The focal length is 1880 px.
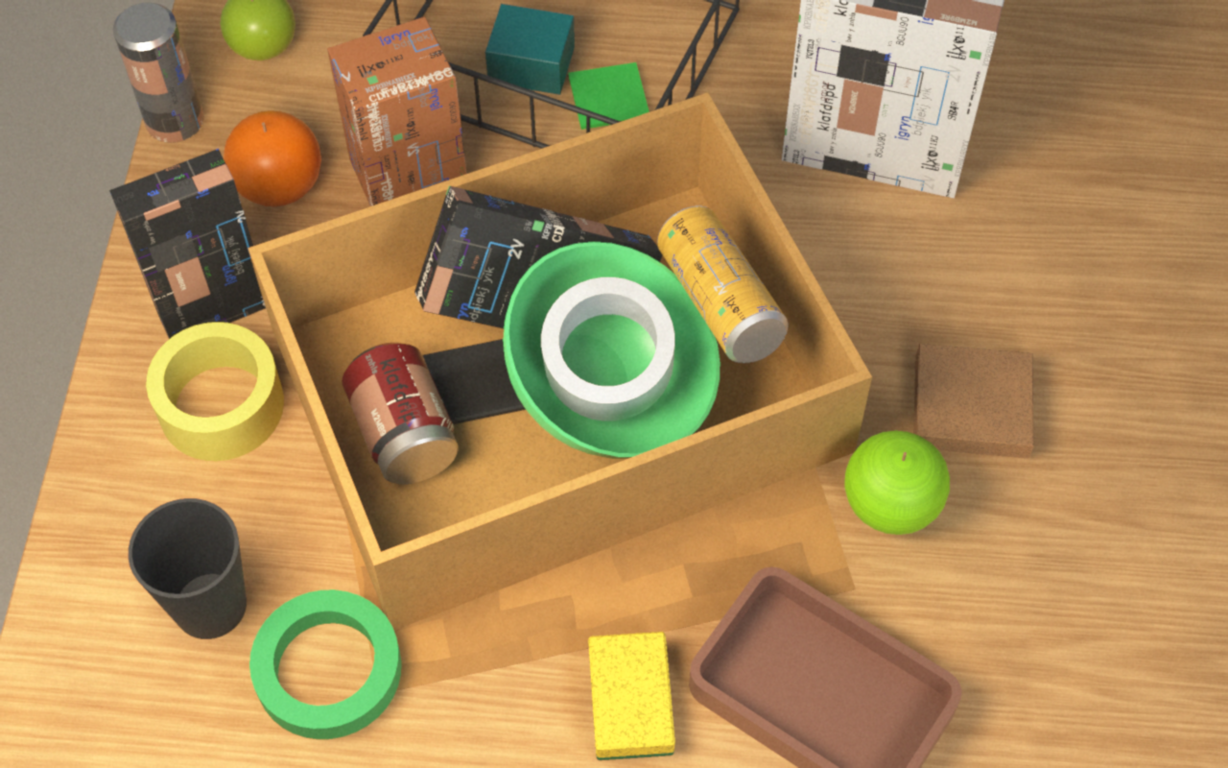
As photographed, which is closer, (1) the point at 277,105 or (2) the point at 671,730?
(2) the point at 671,730

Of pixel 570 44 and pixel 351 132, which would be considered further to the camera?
pixel 570 44

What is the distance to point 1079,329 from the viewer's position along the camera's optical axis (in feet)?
5.22

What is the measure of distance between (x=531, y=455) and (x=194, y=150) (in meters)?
0.44

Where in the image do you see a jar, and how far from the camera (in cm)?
(400, 413), 146.8 cm

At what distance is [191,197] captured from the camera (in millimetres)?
1442

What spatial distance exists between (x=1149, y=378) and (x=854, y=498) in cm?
29.6

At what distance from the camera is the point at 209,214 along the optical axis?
1.47 m

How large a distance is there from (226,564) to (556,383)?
291mm

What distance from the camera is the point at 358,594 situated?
1.47 meters

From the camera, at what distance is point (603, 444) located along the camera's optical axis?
1.47 meters

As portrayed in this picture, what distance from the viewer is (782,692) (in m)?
1.42

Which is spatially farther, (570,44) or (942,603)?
(570,44)

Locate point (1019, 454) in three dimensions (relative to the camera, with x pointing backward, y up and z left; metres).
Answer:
(-1.523, -0.057, -0.328)

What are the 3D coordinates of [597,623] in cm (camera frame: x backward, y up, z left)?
(-145.5, -18.5, 1.3)

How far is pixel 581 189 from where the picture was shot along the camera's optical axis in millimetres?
1595

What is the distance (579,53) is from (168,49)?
0.38m

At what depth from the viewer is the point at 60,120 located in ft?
9.00

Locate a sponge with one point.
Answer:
(631, 696)
